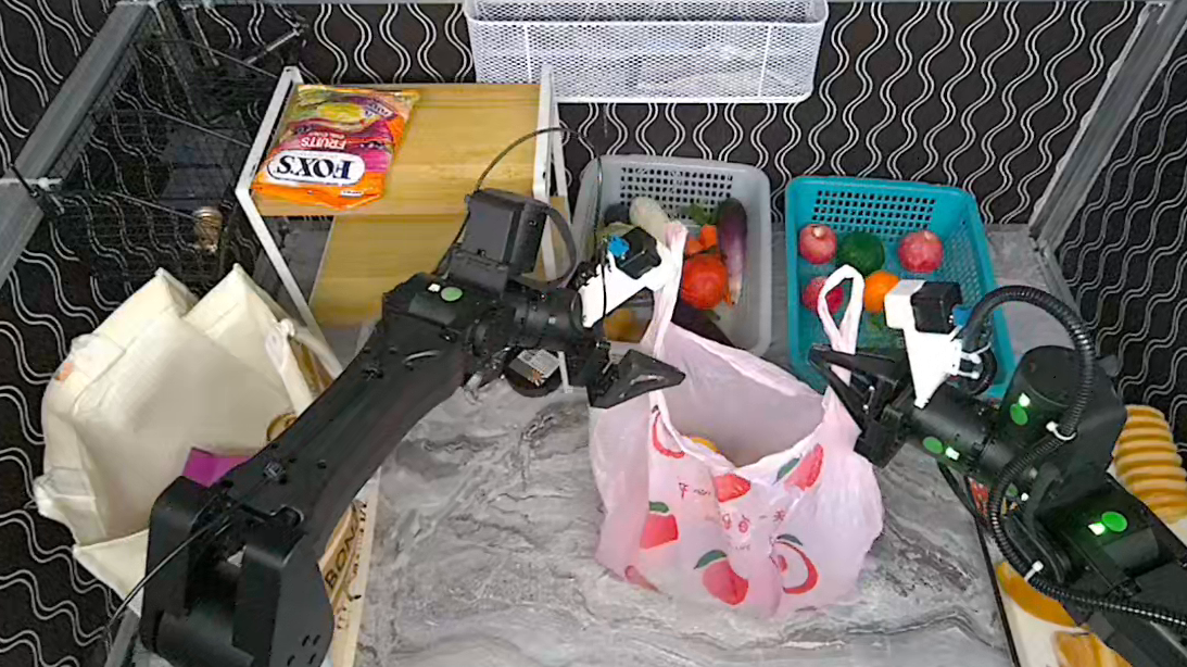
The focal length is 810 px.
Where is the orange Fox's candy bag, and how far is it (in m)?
(331, 146), 0.795 m
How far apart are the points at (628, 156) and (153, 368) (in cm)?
66.5
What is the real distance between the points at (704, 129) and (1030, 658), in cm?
75.3
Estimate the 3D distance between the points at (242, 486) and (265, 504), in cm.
2.1
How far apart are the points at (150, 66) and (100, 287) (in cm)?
29.3
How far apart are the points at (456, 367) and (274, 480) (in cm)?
15.4
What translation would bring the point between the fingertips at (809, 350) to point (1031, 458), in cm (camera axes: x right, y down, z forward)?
11.3, 6.6, -15.1
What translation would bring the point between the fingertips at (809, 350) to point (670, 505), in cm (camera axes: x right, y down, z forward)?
-11.4, 15.4, 8.8
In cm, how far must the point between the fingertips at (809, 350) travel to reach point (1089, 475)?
22.6
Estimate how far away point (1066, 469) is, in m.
0.537
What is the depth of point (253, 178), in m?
0.779
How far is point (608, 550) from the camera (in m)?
0.852
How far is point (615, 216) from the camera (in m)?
1.177
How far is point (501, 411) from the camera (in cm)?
103.2
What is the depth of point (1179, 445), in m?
0.955
